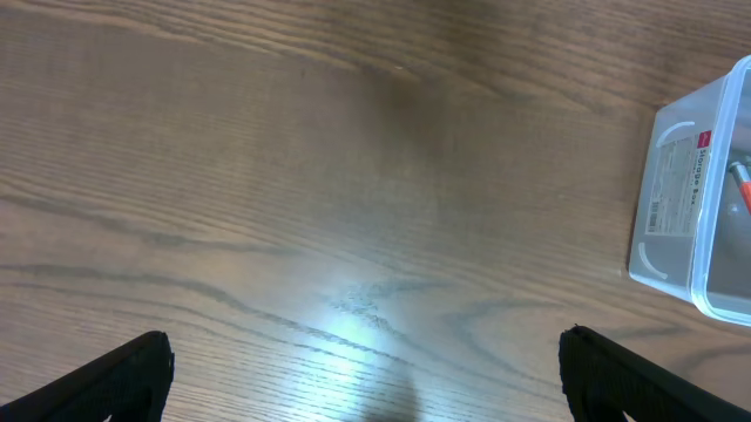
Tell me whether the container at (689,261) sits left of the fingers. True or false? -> false
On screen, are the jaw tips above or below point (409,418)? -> above
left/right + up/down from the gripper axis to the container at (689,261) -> right 21.0 cm / down 6.9 cm
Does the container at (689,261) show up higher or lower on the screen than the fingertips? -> higher
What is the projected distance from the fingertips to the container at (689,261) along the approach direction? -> 14.2 cm
